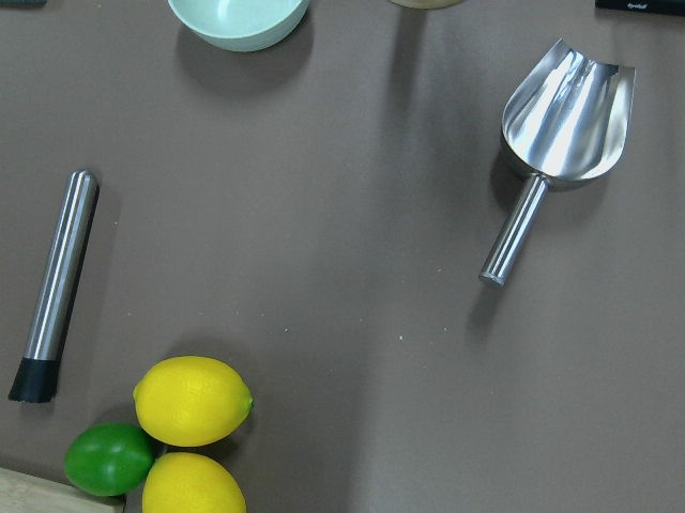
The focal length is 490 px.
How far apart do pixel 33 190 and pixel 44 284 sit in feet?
0.338

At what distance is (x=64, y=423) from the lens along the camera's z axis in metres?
0.424

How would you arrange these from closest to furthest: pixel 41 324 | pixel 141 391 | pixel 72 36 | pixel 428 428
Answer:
1. pixel 141 391
2. pixel 428 428
3. pixel 41 324
4. pixel 72 36

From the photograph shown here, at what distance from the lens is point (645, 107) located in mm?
430

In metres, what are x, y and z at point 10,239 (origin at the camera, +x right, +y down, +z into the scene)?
(-0.313, -0.014, 0.463)

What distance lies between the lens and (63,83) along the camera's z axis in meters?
0.490

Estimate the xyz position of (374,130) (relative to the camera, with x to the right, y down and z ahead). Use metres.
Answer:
(0.027, -0.113, 0.450)

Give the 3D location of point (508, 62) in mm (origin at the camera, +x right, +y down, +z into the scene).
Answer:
(150, -175, 450)

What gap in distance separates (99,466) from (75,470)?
20 millimetres

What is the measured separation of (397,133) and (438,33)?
106mm

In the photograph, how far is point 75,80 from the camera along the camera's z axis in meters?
0.490

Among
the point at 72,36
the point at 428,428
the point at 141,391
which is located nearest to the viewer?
the point at 141,391

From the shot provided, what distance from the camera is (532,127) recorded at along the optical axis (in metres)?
0.401

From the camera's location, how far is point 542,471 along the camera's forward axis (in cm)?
38.2

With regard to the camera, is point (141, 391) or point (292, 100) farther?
point (292, 100)

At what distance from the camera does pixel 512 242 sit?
366 millimetres

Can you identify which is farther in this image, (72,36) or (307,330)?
(72,36)

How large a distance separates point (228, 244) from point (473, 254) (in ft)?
0.703

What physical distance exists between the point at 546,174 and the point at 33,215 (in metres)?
0.456

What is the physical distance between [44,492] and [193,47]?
414 mm

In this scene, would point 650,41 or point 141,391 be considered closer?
point 141,391

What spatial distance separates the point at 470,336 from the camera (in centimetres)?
40.7

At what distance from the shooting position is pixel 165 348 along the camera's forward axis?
42.9cm
